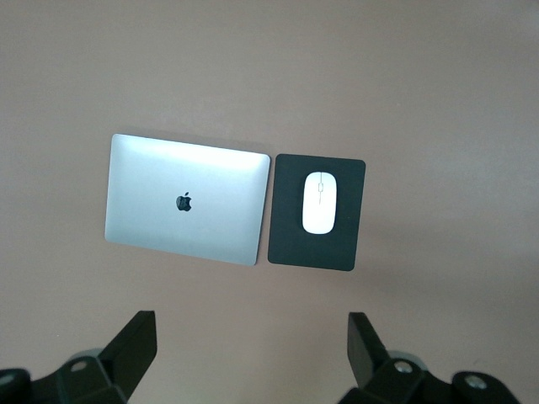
From the hand's current position, the white mouse located at column 319, row 202 is to the right.
The along-axis distance from the fingertips to the white mouse located at column 319, row 202 works out to 42.5 cm.
From the hand camera's perspective, the white mouse located at column 319, row 202 is offset from the gripper centerline by 3.1 cm up.
